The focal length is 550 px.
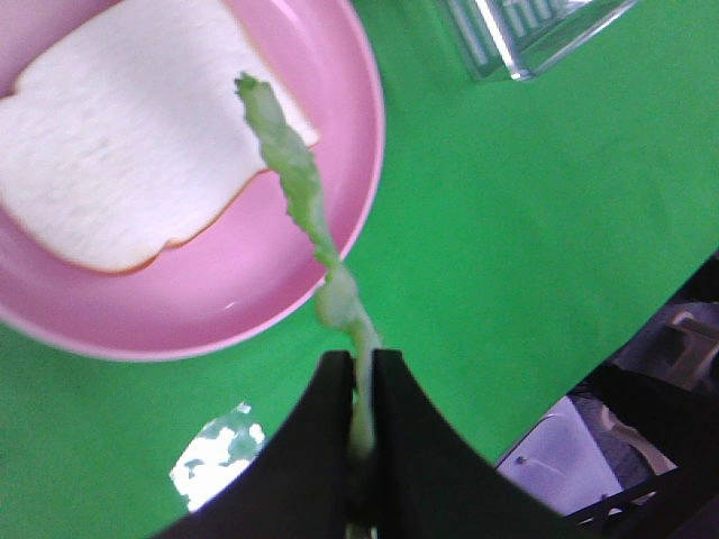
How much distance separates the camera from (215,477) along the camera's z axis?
0.299m

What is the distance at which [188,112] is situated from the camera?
0.254 metres

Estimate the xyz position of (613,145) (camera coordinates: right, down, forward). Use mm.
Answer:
(188, -73, 410)

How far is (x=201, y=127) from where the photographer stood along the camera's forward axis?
0.257 m

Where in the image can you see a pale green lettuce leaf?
(294, 170)

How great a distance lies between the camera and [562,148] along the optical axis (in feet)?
1.277

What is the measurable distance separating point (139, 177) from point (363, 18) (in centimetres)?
15.8

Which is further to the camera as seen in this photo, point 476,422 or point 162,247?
point 476,422

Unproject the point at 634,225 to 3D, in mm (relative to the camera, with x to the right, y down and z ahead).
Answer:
(211, -15, 425)

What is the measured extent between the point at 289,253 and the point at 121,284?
0.083 meters

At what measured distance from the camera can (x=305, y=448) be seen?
8.0 centimetres

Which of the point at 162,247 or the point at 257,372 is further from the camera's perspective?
the point at 257,372

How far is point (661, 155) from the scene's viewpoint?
0.432m

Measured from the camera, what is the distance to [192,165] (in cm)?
25.6

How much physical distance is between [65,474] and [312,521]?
0.258m

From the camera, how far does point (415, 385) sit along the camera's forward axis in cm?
10.0

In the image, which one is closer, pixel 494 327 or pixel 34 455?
pixel 34 455

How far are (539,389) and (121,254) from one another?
29.3 cm
